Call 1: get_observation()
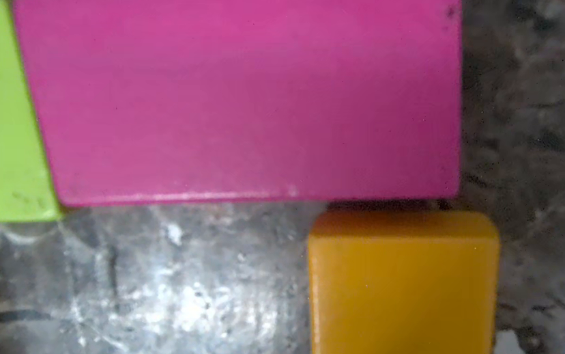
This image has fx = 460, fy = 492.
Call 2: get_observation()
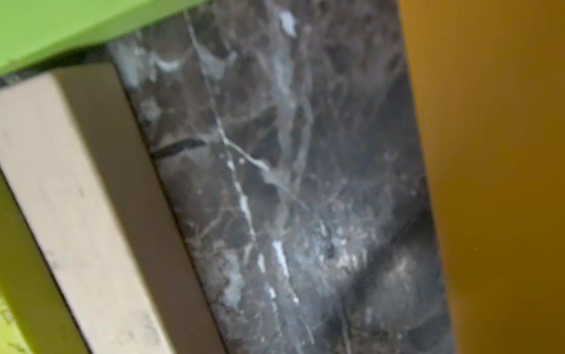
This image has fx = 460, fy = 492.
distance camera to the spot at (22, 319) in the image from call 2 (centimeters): 14.9
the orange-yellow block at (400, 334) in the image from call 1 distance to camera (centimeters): 6.8
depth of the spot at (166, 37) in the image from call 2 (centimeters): 10.2
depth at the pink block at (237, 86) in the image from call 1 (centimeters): 6.9
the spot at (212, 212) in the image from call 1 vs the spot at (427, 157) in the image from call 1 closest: spot at (427, 157) in the image from call 1
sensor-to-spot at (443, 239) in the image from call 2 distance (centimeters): 6.1
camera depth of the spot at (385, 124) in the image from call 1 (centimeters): 6.4
